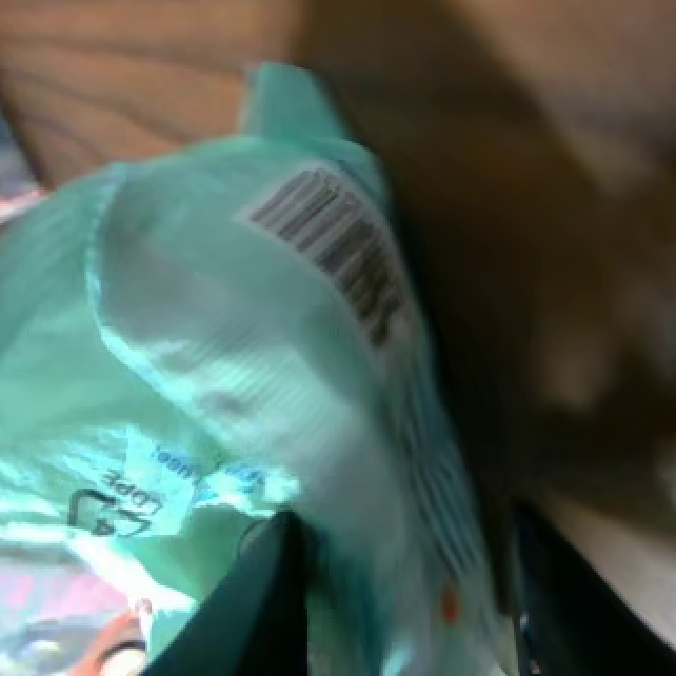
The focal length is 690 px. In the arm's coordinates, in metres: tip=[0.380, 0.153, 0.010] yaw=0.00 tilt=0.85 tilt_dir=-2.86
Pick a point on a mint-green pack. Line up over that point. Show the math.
Mint-green pack: at (112, 453)
Going straight down, the gripper lands at: (411, 543)
Error right in the picture ≈ -0.023 m
Error up in the picture ≈ 0.021 m
Picture right, in the arm's axes = (cos(yaw), sin(yaw)) = (cos(0.00), sin(0.00)) = (1.000, 0.000)
Picture up, in the arm's axes = (-sin(yaw), cos(yaw)) = (0.000, 1.000)
Move = error right × picture right + error up × picture up = -0.023 × (1.000, 0.000) + 0.021 × (0.000, 1.000) = (-0.023, 0.021) m
New position = tip + move = (0.380, 0.153) + (-0.023, 0.021) = (0.357, 0.174) m
Length of the move = √((-0.023)² + 0.021²) = 0.031 m
Lined up before the move (within 0.02 m)? 0.031 ≥ 0.02, so no
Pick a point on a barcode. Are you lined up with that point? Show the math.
Barcode: at (314, 215)
Going straight down, the gripper lands at: (411, 543)
Error right in the picture ≈ -0.020 m
Error up in the picture ≈ 0.044 m
Picture right, in the arm's axes = (cos(yaw), sin(yaw)) = (cos(0.00), sin(0.00)) = (1.000, 0.000)
Picture up, in the arm's axes = (-sin(yaw), cos(yaw)) = (0.000, 1.000)
Move = error right × picture right + error up × picture up = -0.020 × (1.000, 0.000) + 0.044 × (0.000, 1.000) = (-0.020, 0.044) m
New position = tip + move = (0.380, 0.153) + (-0.020, 0.044) = (0.360, 0.197) m
Length of the move = √((-0.020)² + 0.044²) = 0.048 m
Lined up (within 0.02 m)? 0.048 ≥ 0.02, so no
